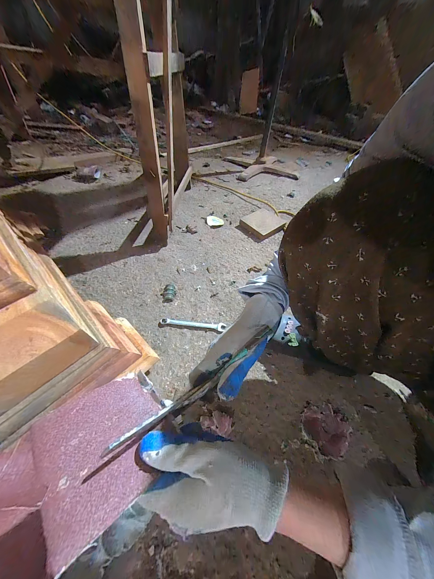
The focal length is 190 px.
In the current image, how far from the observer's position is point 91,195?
0.979m

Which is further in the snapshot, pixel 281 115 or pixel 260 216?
pixel 281 115

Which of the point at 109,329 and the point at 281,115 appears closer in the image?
the point at 109,329

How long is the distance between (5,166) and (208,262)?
121.9cm

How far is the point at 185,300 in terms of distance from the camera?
593 millimetres

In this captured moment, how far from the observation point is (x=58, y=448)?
0.162 meters

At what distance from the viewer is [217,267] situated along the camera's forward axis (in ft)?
2.283

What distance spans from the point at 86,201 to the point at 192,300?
783 mm

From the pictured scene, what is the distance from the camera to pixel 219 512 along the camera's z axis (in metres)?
0.154

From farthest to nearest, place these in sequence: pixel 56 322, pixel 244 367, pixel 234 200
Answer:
pixel 234 200 → pixel 56 322 → pixel 244 367

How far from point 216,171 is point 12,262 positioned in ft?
4.077

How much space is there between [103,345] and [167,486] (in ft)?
0.947

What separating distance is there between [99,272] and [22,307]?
0.359m

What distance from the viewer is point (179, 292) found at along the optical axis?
1.990 feet

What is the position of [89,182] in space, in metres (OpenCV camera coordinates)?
(-0.709, -0.598, 1.084)

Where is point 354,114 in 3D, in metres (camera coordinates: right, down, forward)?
(1.346, -1.712, 1.908)

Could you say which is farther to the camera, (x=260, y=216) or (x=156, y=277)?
(x=260, y=216)

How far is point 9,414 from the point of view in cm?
30.9

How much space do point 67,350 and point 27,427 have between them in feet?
0.462

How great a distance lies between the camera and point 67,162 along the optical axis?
1.185 m

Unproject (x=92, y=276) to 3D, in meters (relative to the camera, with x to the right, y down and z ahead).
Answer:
(-0.395, -0.041, 0.617)

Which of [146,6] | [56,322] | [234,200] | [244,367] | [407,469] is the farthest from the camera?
[234,200]

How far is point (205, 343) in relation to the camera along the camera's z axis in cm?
51.0
